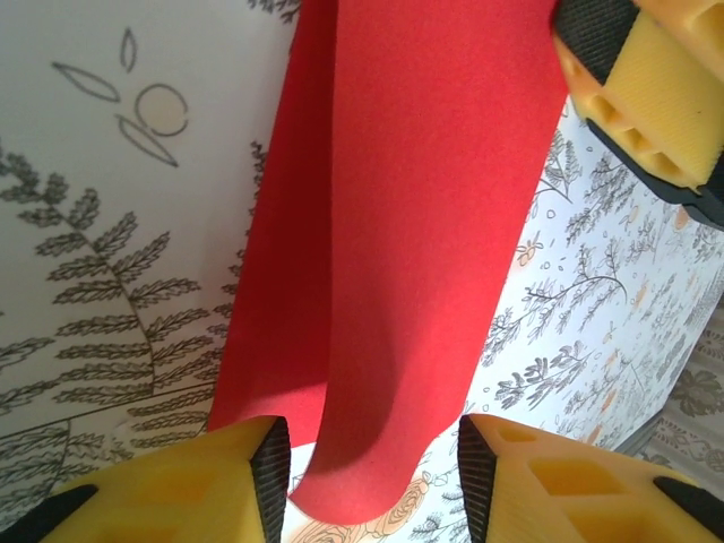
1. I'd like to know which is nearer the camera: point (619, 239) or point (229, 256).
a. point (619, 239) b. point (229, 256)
b. point (229, 256)
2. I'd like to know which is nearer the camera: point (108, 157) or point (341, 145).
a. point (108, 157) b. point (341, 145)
a. point (108, 157)
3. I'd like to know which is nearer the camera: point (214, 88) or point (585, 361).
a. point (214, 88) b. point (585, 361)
a. point (214, 88)
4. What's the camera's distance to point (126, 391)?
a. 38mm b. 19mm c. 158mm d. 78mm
d. 78mm
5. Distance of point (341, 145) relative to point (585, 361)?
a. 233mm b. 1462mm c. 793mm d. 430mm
a. 233mm
